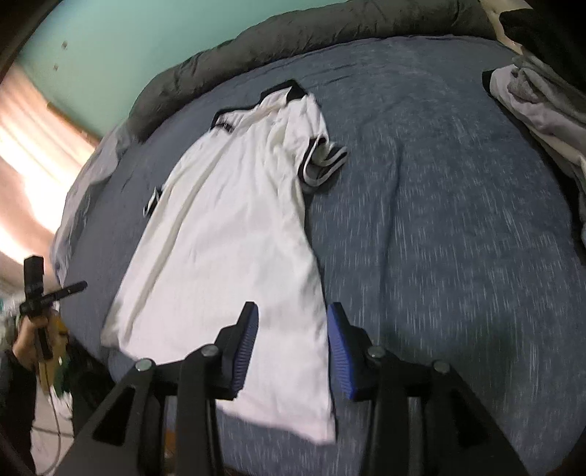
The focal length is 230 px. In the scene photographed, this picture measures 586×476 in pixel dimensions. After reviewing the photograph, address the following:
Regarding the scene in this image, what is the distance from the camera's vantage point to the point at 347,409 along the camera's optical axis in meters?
0.164

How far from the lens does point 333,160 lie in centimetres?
29.8

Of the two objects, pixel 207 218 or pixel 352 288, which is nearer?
pixel 352 288

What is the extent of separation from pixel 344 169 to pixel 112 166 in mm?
1415

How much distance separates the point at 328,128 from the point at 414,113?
15.8 centimetres

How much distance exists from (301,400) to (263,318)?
9.6 centimetres

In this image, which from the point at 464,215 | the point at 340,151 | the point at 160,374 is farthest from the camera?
the point at 340,151

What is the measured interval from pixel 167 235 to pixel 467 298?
1.487 feet

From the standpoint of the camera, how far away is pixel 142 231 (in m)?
0.468

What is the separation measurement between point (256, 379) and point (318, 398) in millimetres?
68

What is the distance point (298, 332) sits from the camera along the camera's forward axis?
0.210 meters

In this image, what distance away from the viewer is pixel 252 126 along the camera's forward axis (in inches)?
16.84

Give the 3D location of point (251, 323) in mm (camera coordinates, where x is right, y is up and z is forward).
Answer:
(-19, -34, 101)

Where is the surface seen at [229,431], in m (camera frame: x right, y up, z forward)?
(-0.072, -0.210, 0.191)

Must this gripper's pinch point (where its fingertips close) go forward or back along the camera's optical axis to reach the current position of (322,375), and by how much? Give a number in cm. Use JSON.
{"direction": "forward", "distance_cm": 5.1}

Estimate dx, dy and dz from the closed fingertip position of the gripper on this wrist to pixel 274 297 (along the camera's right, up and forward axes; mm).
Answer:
(-19, -14, 109)

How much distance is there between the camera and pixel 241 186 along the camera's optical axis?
1.161ft

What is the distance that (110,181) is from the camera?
905 mm

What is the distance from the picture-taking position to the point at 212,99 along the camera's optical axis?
695mm

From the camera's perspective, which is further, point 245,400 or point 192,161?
point 192,161

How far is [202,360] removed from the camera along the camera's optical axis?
6.9cm

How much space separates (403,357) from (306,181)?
0.234 meters

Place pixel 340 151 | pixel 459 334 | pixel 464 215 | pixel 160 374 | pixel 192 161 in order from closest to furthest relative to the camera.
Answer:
pixel 160 374 < pixel 459 334 < pixel 464 215 < pixel 340 151 < pixel 192 161

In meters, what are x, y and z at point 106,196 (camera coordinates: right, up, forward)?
(-0.929, 0.269, 0.821)

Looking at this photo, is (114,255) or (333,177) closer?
(333,177)

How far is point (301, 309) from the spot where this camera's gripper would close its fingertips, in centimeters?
9.3

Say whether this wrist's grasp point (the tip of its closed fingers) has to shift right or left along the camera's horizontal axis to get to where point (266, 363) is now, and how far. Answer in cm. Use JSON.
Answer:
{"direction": "left", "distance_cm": 2.7}
